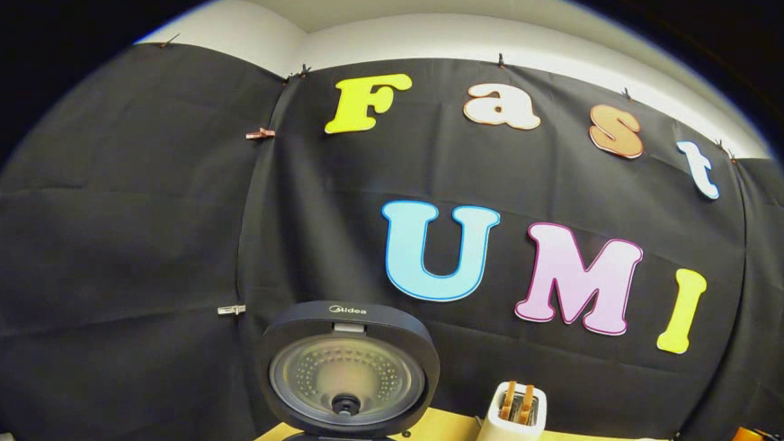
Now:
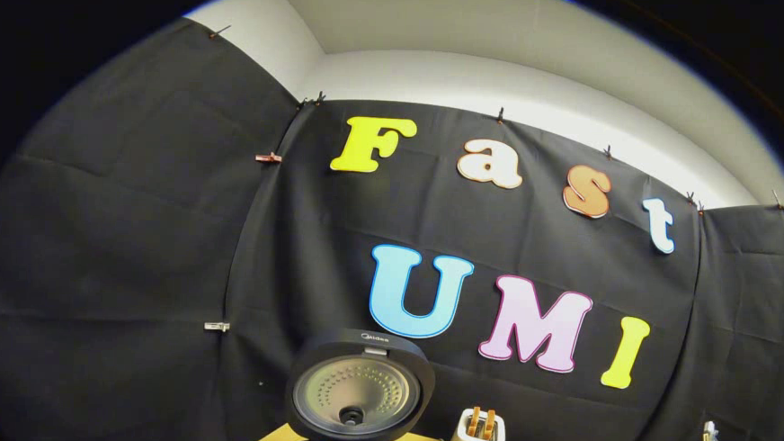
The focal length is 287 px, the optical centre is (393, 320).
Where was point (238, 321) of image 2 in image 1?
[253, 302]
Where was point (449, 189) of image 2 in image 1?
[458, 136]
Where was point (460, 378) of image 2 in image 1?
[497, 345]
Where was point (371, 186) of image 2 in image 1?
[372, 144]
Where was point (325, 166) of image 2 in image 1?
[320, 132]
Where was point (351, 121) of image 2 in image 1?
[339, 85]
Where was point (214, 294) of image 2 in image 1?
[224, 277]
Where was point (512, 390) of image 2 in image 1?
[556, 357]
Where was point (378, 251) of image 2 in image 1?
[388, 209]
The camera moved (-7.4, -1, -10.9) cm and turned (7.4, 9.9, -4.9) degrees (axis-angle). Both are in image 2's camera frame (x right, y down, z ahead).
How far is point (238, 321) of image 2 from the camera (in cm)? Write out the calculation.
Match in image 1: (253, 302)
Lens distortion: too large to triangulate
Depth ≈ 93.7 cm
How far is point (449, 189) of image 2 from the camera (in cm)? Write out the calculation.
Match in image 1: (458, 136)
Lens distortion: too large to triangulate
Depth ≈ 87.8 cm
